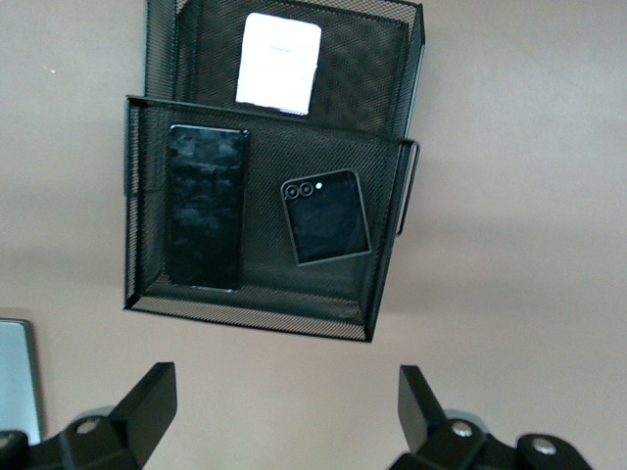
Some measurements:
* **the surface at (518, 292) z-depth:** 524 mm.
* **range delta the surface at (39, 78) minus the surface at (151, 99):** 138 mm.
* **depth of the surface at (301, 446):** 589 mm.
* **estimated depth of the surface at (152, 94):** 352 mm.
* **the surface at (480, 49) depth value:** 446 mm.
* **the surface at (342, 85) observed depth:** 453 mm.
